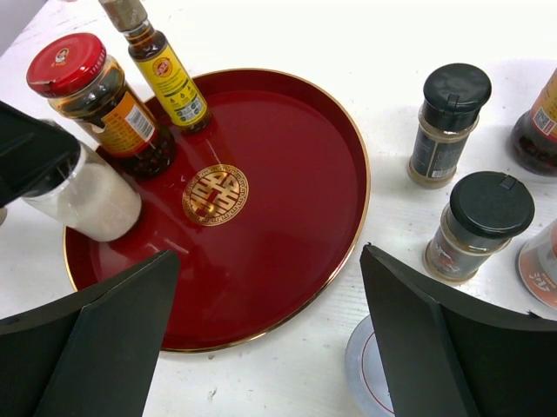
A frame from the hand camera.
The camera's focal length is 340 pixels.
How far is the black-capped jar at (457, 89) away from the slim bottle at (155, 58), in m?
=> 0.248 m
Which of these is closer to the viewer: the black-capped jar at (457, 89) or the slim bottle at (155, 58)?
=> the black-capped jar
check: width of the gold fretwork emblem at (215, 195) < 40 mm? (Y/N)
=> N
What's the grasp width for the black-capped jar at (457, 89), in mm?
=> 37 mm
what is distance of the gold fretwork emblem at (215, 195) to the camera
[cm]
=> 34.2 cm
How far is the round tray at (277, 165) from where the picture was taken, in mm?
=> 343 mm
